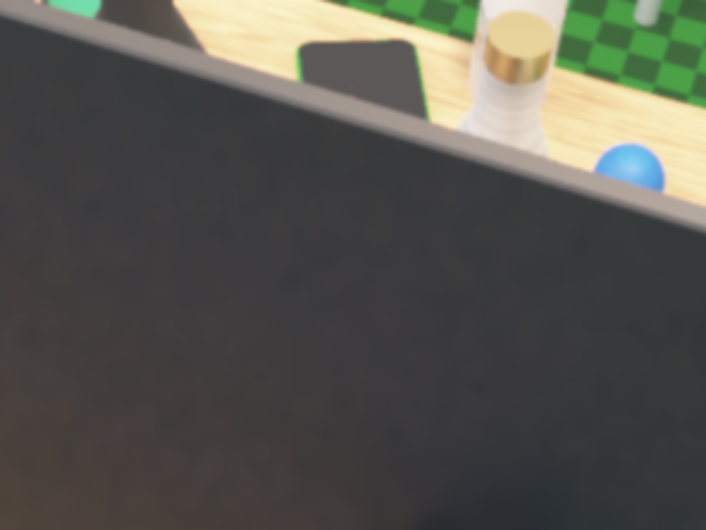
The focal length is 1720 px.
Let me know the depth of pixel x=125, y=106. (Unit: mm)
Around 438 mm
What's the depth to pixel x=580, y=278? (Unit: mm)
Around 427 mm
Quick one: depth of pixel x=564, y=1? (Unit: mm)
Around 989 mm
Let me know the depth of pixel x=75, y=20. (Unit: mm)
Around 428 mm
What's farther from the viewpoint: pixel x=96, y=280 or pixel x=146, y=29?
Pixel x=146, y=29
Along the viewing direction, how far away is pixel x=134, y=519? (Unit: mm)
Around 607 mm
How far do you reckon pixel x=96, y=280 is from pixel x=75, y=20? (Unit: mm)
Around 99 mm
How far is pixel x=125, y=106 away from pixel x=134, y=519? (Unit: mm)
Around 213 mm
